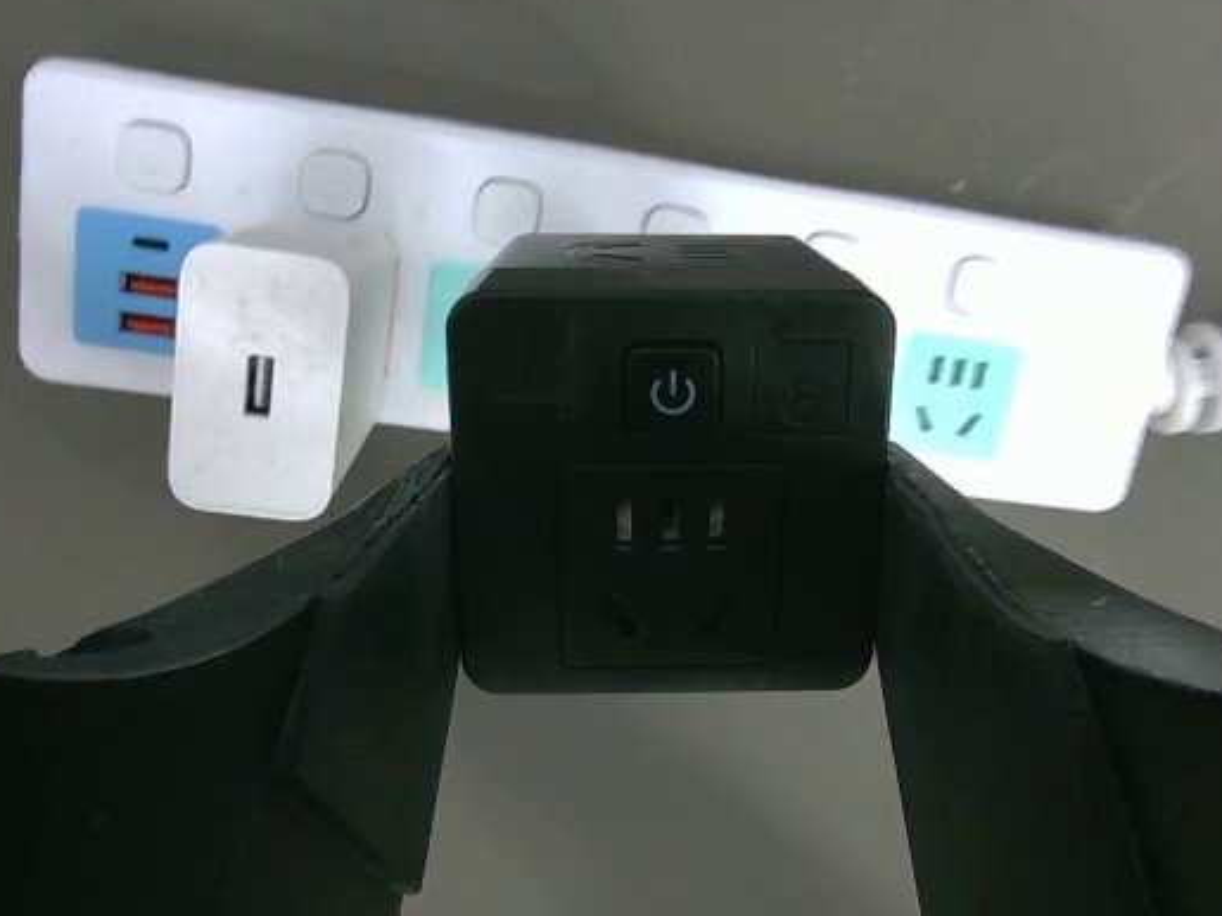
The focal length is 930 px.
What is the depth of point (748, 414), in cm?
12.1
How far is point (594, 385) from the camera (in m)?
0.120
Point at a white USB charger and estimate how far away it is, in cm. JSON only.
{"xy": [283, 323], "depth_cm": 17.8}
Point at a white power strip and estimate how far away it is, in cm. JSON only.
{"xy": [1038, 328], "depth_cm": 25.3}
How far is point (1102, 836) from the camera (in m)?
0.064
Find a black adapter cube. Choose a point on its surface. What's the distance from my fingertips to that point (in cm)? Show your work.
Where the fingertips would meet: at (668, 467), depth ≈ 14.9 cm
Black adapter cube: at (667, 399), depth ≈ 12.0 cm
Forward = object depth − fingertip depth = 12.0 − 14.9 = -2.9 cm
Right of the fingertips ≈ 0.0 cm
Down from the fingertips ≈ -1.2 cm
Distance = √(forward² + right² + down²) = √((-2.9)² + 0.0² + (-1.2)²) = 3.1 cm
